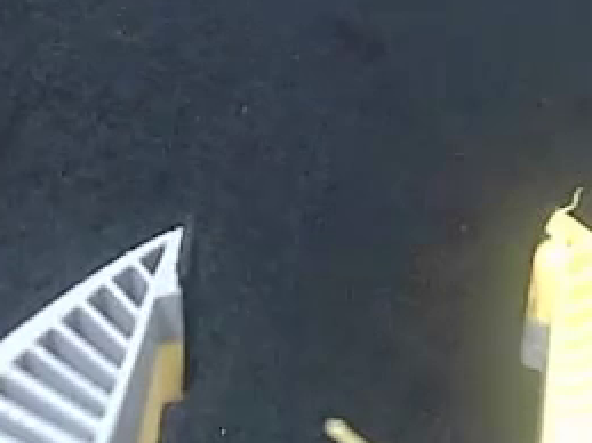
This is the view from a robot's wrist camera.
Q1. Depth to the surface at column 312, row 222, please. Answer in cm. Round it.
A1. Depth: 26 centimetres.

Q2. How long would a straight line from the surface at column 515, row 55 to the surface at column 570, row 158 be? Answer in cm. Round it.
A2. approx 4 centimetres

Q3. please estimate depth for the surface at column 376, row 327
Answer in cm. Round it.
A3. That's 25 centimetres.

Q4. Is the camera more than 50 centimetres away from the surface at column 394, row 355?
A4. No.

